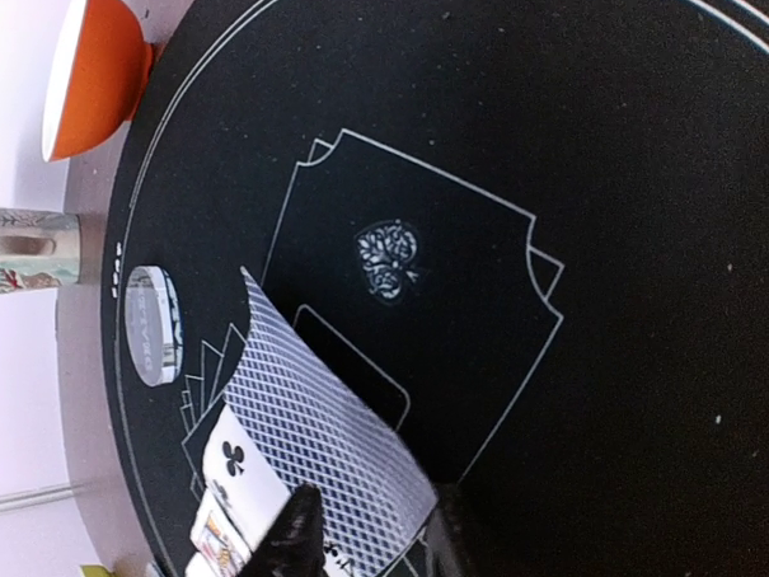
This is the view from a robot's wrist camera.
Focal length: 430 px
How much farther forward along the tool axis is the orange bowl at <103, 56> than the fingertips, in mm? It's 146 millimeters.
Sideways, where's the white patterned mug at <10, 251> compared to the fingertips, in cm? Probably 32.5 centimeters to the left.
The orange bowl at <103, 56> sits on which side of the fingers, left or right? Going by the photo, left.
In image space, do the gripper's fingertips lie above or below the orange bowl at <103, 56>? The gripper's fingertips appear below the orange bowl at <103, 56> in the image.
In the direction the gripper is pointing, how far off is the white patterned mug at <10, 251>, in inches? 8.6 inches from the fingertips.
